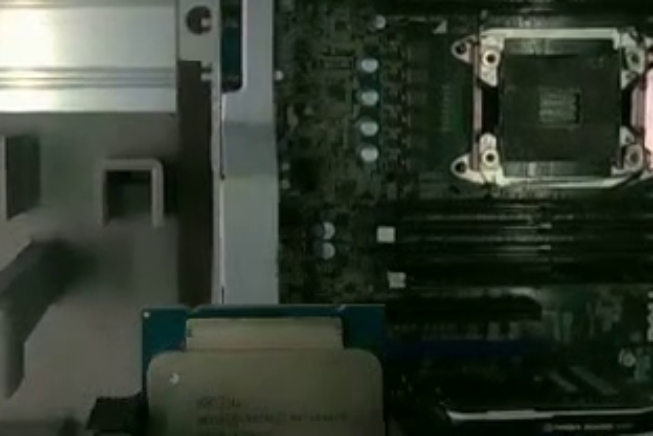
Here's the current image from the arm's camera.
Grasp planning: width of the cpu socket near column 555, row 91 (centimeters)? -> 8 cm
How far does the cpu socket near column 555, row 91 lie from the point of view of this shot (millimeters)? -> 392 mm
